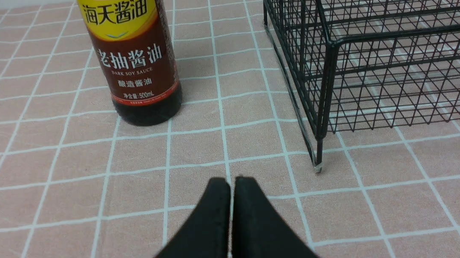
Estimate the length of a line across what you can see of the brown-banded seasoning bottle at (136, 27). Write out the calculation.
Physical size ~ 6.5 cm
Endpoints: (92, 43), (166, 18)
Size in the image = sqrt((166 - 92)**2 + (43 - 18)**2) = 78 px
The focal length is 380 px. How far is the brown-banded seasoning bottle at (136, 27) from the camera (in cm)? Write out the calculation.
Depth = focal length * physical size / size in the image = 380 * 6.5 / 78 = 31.7 cm
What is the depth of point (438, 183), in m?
0.303
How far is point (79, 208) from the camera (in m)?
0.312
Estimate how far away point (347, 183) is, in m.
0.309
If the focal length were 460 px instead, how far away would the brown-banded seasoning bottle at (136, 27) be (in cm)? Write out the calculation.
Depth = focal length * physical size / size in the image = 460 * 6.5 / 78 = 38.3 cm
